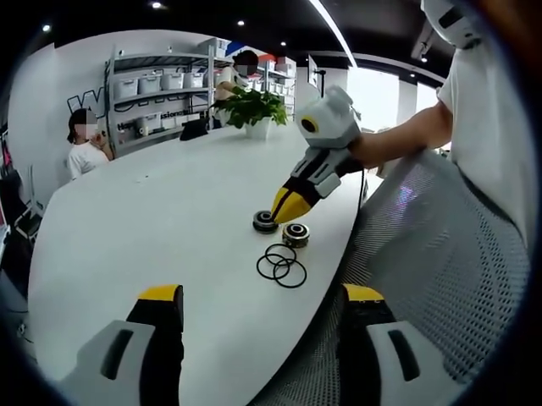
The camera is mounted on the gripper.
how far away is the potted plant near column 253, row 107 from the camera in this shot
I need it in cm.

82.6 cm, roughly.

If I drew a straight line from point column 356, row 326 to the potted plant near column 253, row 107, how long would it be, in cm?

It comes to 95.6 cm.

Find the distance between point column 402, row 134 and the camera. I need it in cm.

Depth: 22.4 cm.

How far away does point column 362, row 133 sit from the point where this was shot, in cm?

Estimated at 22.7 cm.

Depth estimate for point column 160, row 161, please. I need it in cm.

Roughly 63.9 cm from the viewpoint.

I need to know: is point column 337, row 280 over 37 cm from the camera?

no

